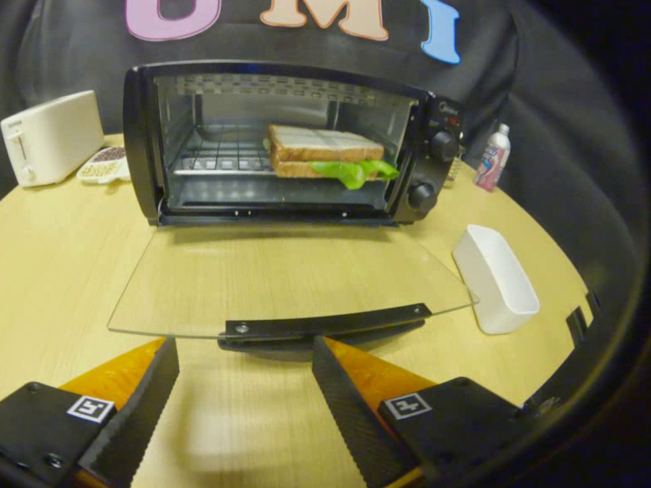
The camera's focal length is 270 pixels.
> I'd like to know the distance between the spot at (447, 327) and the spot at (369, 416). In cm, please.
20.1 cm.
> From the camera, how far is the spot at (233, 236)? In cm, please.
28.7 cm.
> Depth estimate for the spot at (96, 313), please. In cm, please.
16.6 cm.
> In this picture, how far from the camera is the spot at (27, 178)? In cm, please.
24.2 cm.
